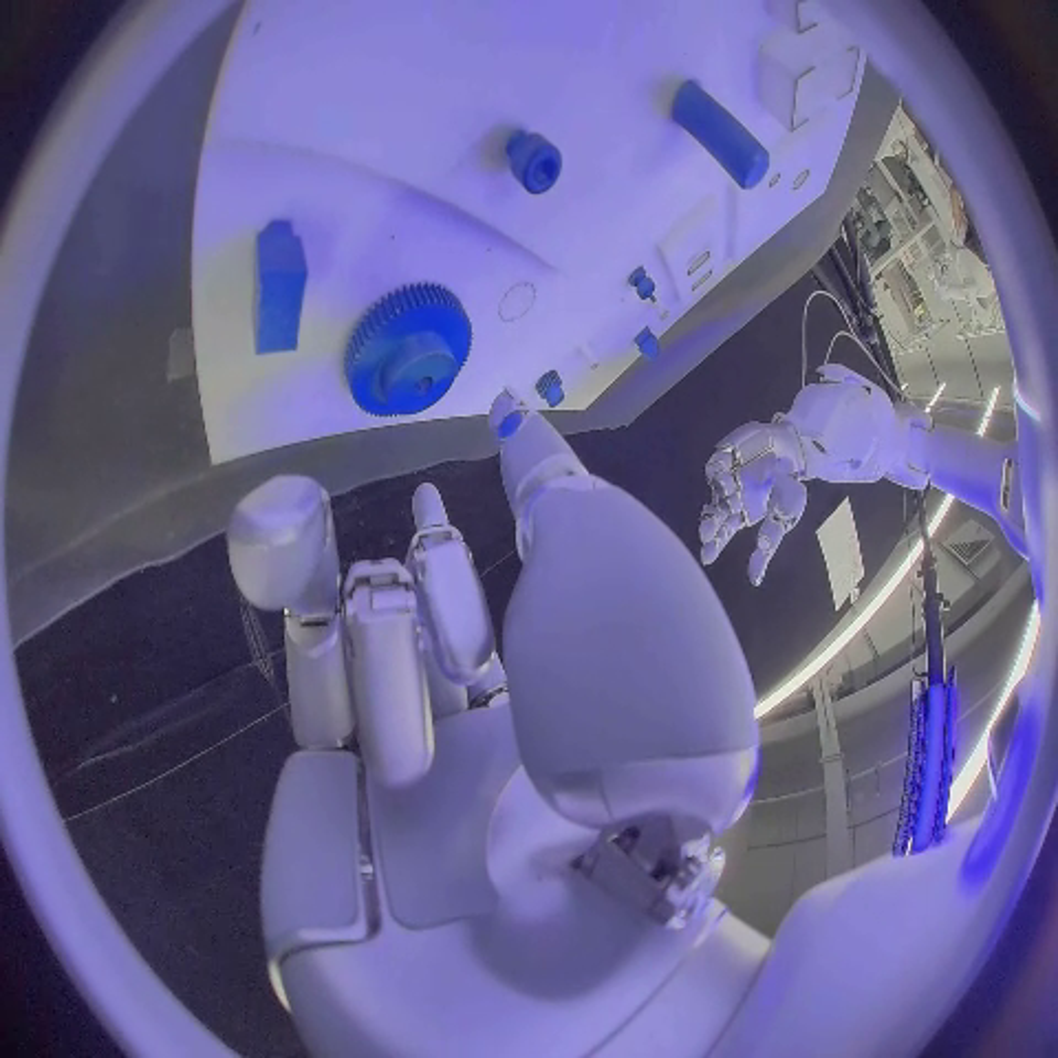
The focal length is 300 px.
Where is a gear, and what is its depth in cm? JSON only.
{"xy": [406, 347], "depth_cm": 10.4}
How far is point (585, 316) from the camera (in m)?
0.193
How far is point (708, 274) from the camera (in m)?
0.201
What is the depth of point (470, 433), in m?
0.262
